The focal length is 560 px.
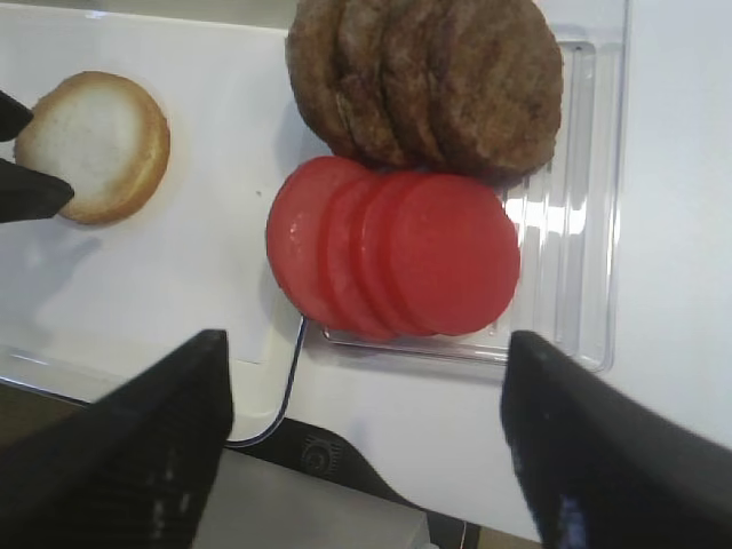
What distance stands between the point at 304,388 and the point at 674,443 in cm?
25.8

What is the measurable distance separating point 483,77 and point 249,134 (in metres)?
0.15

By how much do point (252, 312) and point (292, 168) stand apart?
8.8 cm

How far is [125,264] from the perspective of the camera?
345mm

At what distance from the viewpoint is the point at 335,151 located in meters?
0.27

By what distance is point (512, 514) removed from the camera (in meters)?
0.28

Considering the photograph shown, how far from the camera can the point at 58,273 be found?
0.35 m

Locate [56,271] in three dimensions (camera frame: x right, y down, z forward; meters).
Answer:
(-0.196, 0.009, 0.353)

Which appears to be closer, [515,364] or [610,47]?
[515,364]

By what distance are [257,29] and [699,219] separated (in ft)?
0.90

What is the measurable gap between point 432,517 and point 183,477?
23.4cm

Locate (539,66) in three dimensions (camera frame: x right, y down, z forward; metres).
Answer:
(0.086, -0.096, 0.285)

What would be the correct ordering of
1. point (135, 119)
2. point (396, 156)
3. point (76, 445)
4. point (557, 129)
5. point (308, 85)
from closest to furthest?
point (76, 445), point (308, 85), point (396, 156), point (557, 129), point (135, 119)

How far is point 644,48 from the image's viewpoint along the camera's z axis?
0.30m

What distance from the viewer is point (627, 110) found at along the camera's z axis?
303 mm

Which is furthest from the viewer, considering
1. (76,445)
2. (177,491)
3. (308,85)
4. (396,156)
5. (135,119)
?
(135,119)

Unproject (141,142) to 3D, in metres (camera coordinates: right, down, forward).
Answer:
(-0.136, -0.069, 0.336)

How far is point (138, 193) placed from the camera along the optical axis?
0.34 meters

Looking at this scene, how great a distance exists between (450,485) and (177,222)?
0.22m

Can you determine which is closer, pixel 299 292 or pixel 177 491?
pixel 177 491

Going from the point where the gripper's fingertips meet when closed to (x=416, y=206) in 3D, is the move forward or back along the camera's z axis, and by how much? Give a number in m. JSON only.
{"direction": "forward", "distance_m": 0.138}

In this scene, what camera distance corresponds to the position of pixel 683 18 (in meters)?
0.30

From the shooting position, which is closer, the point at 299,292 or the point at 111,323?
the point at 299,292

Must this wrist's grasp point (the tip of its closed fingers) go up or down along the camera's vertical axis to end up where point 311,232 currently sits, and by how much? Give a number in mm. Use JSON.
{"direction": "up", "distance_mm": 36}

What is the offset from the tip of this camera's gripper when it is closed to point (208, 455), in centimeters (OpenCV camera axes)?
(-3.0, 1.2, -1.7)

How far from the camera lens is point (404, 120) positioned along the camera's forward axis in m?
0.26

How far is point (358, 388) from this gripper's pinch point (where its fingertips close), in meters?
0.19
